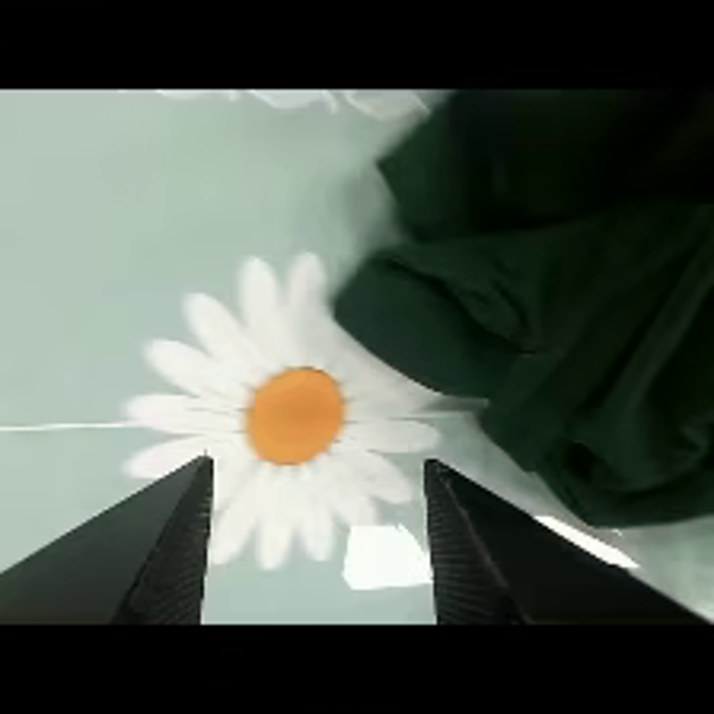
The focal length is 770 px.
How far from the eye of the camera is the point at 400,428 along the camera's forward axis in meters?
0.298

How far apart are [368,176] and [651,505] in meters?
0.182

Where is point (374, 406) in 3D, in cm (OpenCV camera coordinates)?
(1.6, 1.4, 29.3)

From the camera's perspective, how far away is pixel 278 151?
26.5 cm

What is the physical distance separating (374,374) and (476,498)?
0.189m

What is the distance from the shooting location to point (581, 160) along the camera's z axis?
0.287m

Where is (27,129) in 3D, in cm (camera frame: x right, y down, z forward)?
(-9.6, -7.6, 24.2)

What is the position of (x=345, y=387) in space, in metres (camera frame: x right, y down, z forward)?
(0.005, 0.007, 0.288)

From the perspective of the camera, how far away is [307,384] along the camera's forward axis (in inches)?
11.15

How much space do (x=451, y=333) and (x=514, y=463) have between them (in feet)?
0.216

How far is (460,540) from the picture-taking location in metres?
0.096

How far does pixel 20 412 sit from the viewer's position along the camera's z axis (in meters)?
0.257

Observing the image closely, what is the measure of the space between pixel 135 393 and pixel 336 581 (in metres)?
0.112

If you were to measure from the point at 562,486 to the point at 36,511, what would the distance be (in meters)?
0.205

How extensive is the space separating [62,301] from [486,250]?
14.8cm

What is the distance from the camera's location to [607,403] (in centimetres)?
29.6

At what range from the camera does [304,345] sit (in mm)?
280

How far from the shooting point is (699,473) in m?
0.318
